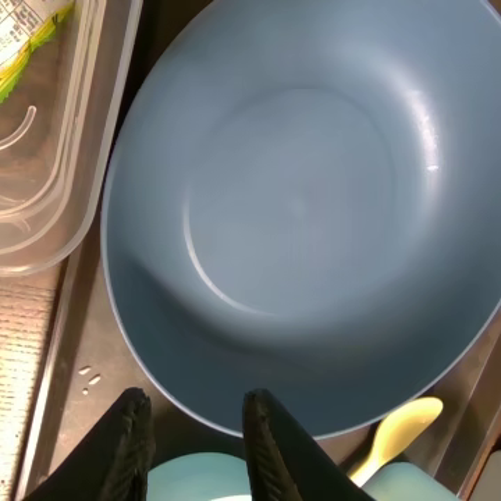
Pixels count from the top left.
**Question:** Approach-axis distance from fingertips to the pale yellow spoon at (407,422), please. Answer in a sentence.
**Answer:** The pale yellow spoon at (407,422) lies ahead of the gripper tips, along the gripper axis, by 5.4 in.

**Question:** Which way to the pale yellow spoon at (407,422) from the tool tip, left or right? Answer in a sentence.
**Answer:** To center on the pale yellow spoon at (407,422), the arm must translate right.

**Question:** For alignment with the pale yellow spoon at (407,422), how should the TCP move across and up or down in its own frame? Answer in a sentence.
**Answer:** Aligning the claw with the pale yellow spoon at (407,422) in gripper coordinates takes 5.3 in to the right and 5.9 in down.

